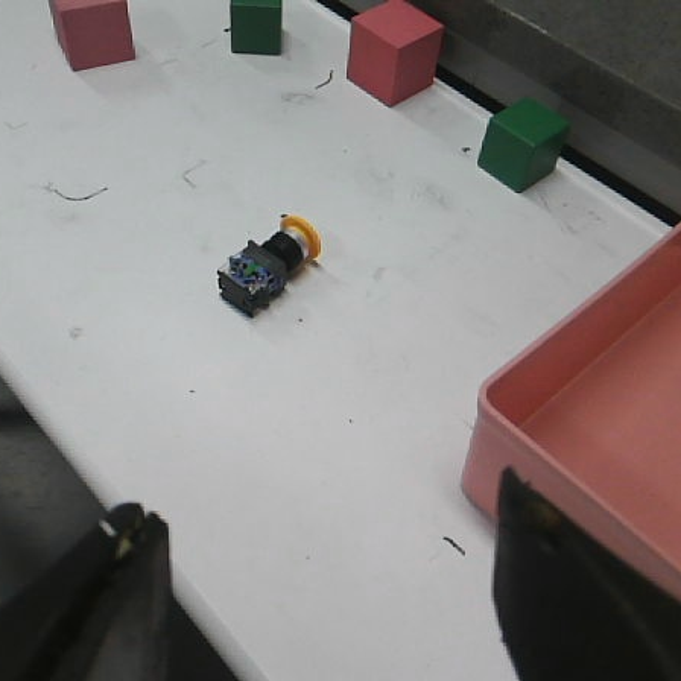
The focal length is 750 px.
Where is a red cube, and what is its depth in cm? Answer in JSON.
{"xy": [394, 53], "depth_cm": 64.7}
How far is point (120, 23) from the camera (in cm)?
67.7
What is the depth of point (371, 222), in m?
0.60
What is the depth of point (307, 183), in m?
0.62
